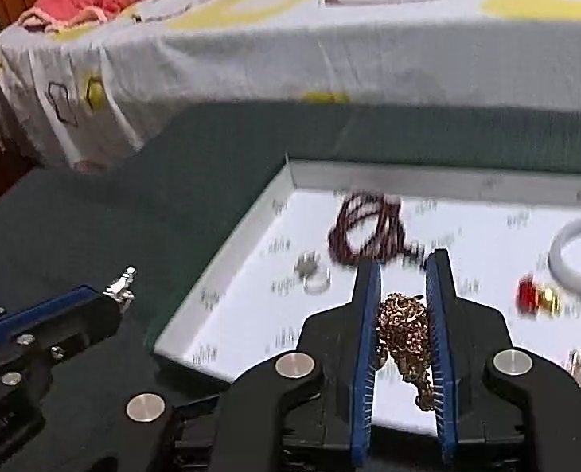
(1) Please report the distance between the lens and the surface at <329, 124>. I need it in centimeters.
Solution: About 54.3cm
(2) Measure the surface at <180, 224> to the surface at <512, 138>, straight line. I need it in centimeters.
Solution: About 32.4cm
(3) Tell me if the surface at <292, 85> is nearer to the camera than 100cm. Reply YES or NO.
Solution: YES
(4) How much distance separates the camera from the surface at <322, 252> (centimeters)?
Solution: About 36.6cm
(5) Is the surface at <180, 224> nearer than 20cm to the camera or not? Reply YES or NO.
Solution: NO
(6) Straight-line distance, the surface at <496, 241> to the surface at <329, 124> (centimeters)?
Solution: About 27.8cm
(7) Judge whether the surface at <512, 138> lies more than 20cm away from the camera. Reply YES or NO.
Solution: YES
